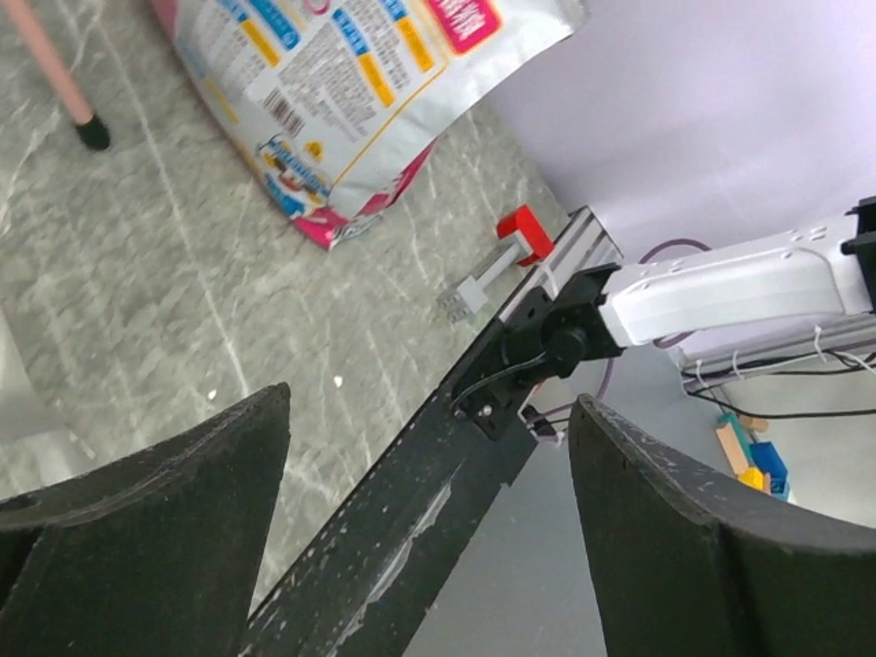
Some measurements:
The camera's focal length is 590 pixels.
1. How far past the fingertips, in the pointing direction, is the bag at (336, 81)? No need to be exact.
about 11 in
